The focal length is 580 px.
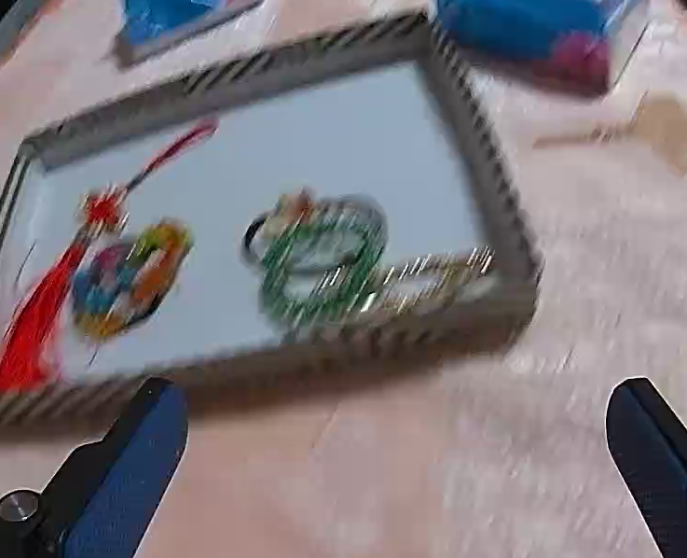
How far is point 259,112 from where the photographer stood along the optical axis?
0.393m

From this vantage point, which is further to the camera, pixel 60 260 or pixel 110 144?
pixel 110 144

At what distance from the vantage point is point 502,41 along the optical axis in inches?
13.91

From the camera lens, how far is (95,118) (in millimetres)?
400

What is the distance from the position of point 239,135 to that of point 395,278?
0.167m

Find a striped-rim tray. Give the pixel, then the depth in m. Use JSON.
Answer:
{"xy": [501, 182], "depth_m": 0.281}

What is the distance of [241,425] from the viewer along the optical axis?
0.270 meters

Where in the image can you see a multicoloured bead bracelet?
(132,268)

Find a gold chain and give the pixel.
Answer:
[434,278]

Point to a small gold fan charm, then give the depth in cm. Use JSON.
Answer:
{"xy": [654, 126], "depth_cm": 30.6}

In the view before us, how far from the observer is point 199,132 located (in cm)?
39.6

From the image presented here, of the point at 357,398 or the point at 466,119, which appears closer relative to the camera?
the point at 357,398

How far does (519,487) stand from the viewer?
223 millimetres

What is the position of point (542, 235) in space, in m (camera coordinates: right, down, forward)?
(0.103, -0.022, 0.287)

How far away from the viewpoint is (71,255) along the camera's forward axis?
354 millimetres

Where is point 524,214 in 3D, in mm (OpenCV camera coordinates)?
(82, -29, 250)

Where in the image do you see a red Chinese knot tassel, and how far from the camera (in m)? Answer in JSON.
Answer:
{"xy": [39, 314], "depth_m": 0.333}

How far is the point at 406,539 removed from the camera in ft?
0.735

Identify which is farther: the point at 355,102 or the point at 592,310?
the point at 355,102

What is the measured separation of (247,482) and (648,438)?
0.202 m

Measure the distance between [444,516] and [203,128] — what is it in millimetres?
305

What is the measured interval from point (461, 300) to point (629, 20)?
240 millimetres
